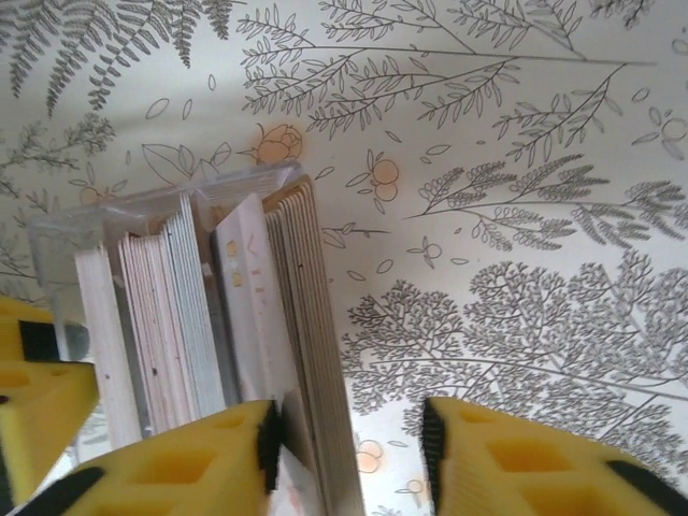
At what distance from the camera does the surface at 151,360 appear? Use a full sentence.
The surface at 151,360 is at a depth of 12.4 centimeters.
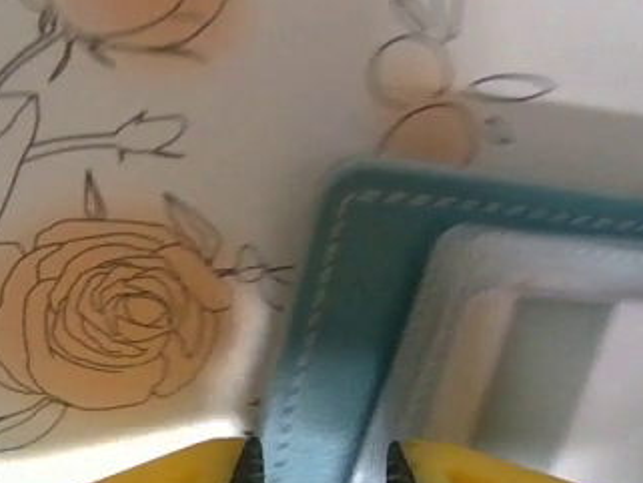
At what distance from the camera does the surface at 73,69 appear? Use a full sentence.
The surface at 73,69 is at a depth of 8.0 centimeters.
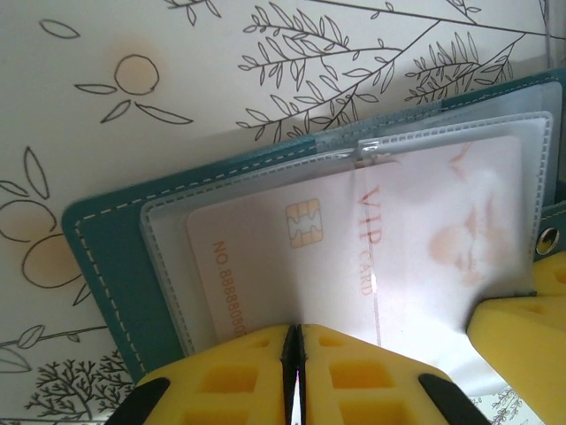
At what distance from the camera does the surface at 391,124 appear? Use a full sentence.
The surface at 391,124 is at a depth of 9.3 centimeters.
